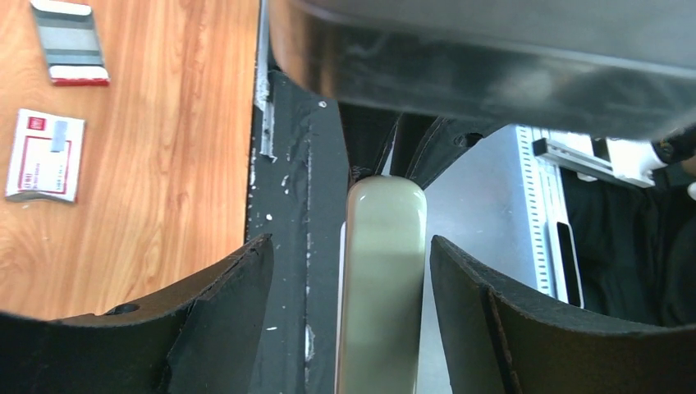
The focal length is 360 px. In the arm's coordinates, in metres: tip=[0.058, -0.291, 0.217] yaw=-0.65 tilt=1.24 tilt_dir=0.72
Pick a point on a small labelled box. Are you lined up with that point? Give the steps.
Small labelled box: at (47, 148)
Spot straight below the gripper: (351, 241)
Offset right in the picture ≈ -0.151 m
Offset up in the picture ≈ 0.085 m
Picture right, in the arm's axes = (cos(yaw), sin(yaw)) = (cos(-0.65), sin(-0.65)) = (0.796, -0.605)
Picture up, in the arm's axes = (-sin(yaw), cos(yaw)) = (0.605, 0.796)
Move = offset right · picture right + offset up · picture up = -0.151 · (0.796, -0.605) + 0.085 · (0.605, 0.796) = (-0.069, 0.159) m
Target = tip + move = (0.058, -0.291) + (-0.069, 0.159) = (-0.011, -0.132) m
Distance to move = √((-0.069)² + 0.159²) = 0.173 m
Lined up (within 0.02 m)? 0.173 ≥ 0.02, so no
